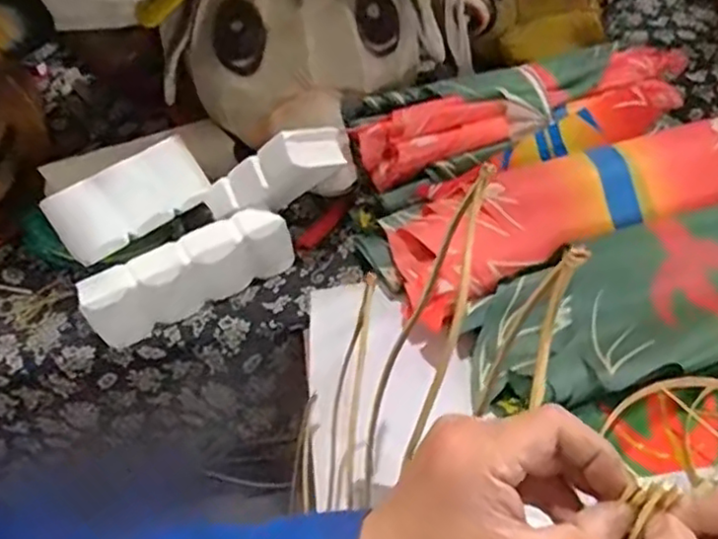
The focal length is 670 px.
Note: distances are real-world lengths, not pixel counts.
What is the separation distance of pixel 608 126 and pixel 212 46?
1.893 feet

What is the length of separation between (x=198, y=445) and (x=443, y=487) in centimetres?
87.0

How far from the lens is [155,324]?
92.5 cm

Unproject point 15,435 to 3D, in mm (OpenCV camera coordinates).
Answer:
(-536, 260, 1075)

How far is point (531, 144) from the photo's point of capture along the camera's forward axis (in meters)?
0.937

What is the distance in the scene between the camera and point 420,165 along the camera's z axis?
3.070ft

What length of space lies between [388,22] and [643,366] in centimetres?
59.0

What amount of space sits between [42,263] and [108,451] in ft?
1.036

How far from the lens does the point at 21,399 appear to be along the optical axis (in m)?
0.996

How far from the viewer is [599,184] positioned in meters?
0.889

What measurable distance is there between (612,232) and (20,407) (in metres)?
0.883

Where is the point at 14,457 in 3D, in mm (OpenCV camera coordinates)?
(-558, 305, 1117)

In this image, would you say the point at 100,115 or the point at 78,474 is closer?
the point at 78,474

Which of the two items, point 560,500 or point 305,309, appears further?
point 305,309

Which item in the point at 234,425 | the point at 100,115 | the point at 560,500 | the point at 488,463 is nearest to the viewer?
the point at 488,463

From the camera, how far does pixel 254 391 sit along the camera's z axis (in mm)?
993

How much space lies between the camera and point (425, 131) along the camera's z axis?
0.924m

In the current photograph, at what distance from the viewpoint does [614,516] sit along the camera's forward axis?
0.910ft

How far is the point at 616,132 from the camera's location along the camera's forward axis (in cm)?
95.4

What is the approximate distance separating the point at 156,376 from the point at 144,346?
3.27 inches

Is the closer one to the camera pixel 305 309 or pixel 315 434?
pixel 315 434

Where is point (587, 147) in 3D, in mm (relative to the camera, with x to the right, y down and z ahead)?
(326, -174, 938)

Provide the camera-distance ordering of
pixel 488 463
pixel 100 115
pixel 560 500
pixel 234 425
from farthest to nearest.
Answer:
pixel 100 115 → pixel 234 425 → pixel 560 500 → pixel 488 463
